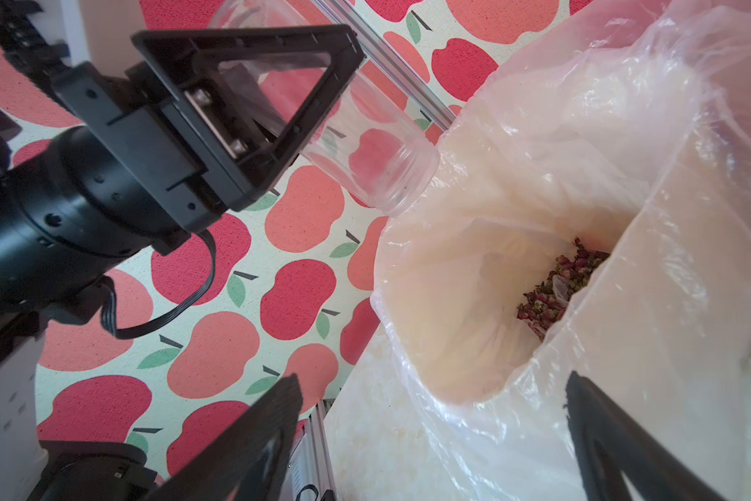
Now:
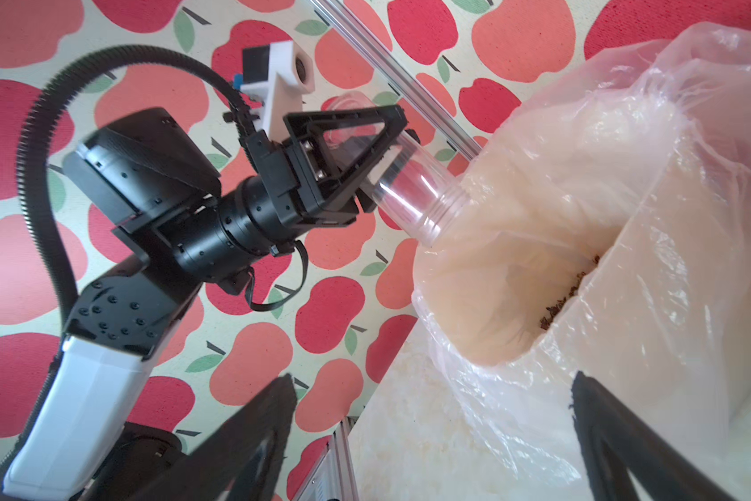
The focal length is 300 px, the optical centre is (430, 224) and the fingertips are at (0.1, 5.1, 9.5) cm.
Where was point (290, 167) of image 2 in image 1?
[178, 139]
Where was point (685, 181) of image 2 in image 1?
[704, 172]
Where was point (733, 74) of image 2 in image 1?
out of view
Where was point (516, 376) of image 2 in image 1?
[486, 424]
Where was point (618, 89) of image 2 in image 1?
[616, 48]
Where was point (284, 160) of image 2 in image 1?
[161, 126]
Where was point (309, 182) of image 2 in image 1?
[221, 162]
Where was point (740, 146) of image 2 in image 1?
out of view
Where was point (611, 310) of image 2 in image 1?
[606, 342]
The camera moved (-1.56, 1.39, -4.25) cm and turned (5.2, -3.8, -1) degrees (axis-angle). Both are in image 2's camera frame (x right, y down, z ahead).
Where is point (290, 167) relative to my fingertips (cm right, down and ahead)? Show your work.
In image 1: (178, 139)
Lens distortion: small
Corrected for the turn = (178, 139) rotated by (-5.2, 3.8, 1) degrees = (216, 167)
Disparity in x = 216 - 290 = -74 px
Pixels from centre = 216 - 430 = -214 px
Depth = (focal length × move right - pixels from centre × move ahead) / disparity = (300 × (-1.56) - (-214) × (-4.25)) / (-74) = (-468 - 909.5) / (-74) = -1377.5 / (-74) = 18.6 cm
Right of the camera ≈ -8.7 cm
Down from the camera ≈ -3.3 cm
From the fingertips = (right, down, depth) - fingertips = (-8.7, -3.3, 18.6) - (0.1, 5.1, 9.5) = (-8.8, -8.4, 9.1) cm
Between the fingers? no
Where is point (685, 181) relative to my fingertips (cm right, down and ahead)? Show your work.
In image 1: (704, 172)
Lens distortion: small
Corrected for the turn = (704, 172) rotated by (-5.2, 3.8, 1) degrees = (740, 202)
Disparity in x = 740 - 685 = 55 px
Pixels from centre = 740 - 430 = 310 px
Depth = (focal length × move right - pixels from centre × move ahead) / disparity = (300 × (-1.56) - 310 × (-4.25)) / 55 = (-468 - (-1317.5)) / 55 = 849.5 / 55 = 15.4 cm
Right of the camera = (x - centre x) × depth / focal length = (685 - 430) × 15.4 / 300 = 13.1 cm
Down from the camera = (y - centre y) × depth / focal length = (181 - 224) × 15.4 / 300 = -2.2 cm
From the fingertips = (right, down, depth) - fingertips = (13.1, -2.2, 15.4) - (0.1, 5.1, 9.5) = (13.0, -7.3, 5.9) cm
Between the fingers? no
